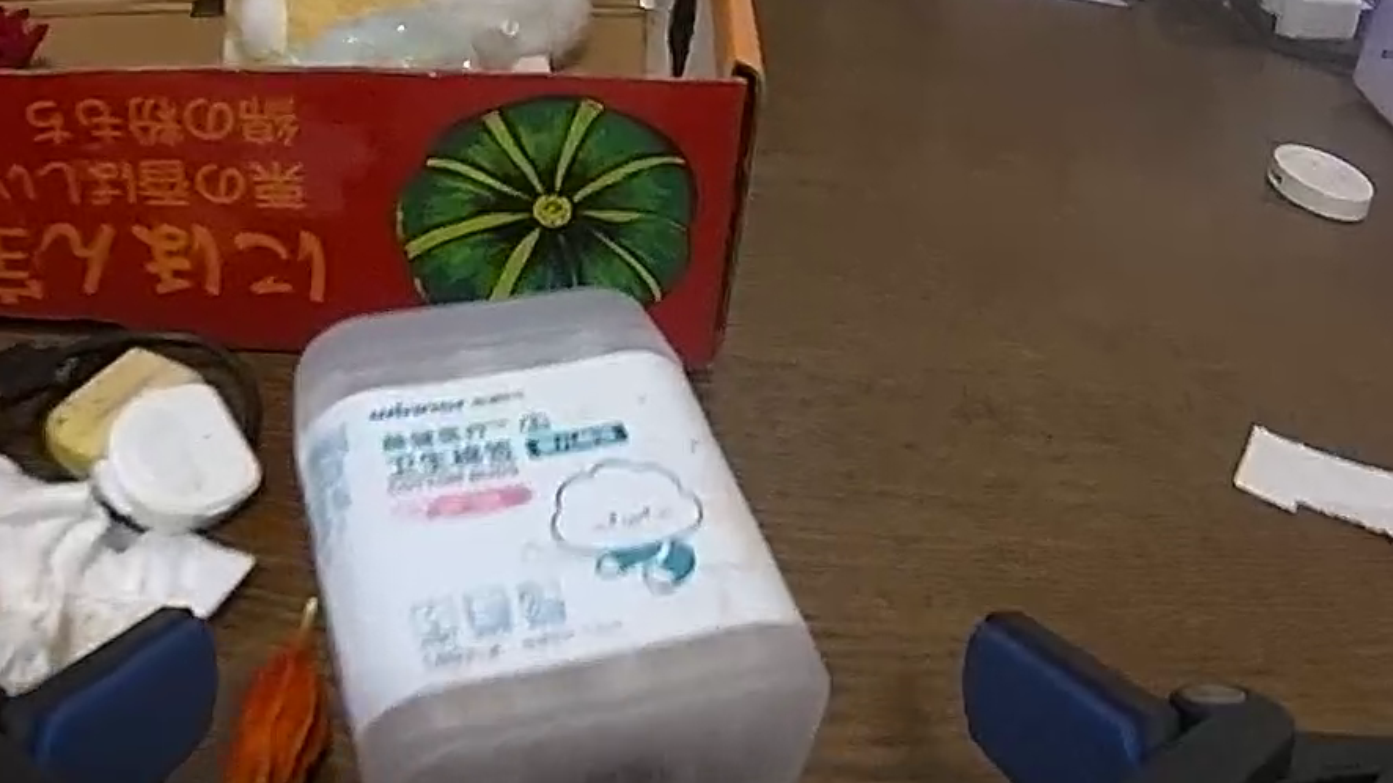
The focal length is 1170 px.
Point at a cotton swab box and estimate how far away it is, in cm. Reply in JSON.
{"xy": [549, 562], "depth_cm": 15.1}
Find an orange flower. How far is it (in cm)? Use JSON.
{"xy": [282, 735], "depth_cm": 16.5}
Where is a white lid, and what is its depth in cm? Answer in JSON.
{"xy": [1323, 180], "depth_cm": 35.6}
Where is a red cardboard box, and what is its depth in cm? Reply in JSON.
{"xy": [156, 216], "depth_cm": 23.6}
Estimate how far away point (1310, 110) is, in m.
0.43
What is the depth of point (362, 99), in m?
0.22
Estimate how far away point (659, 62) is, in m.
0.37
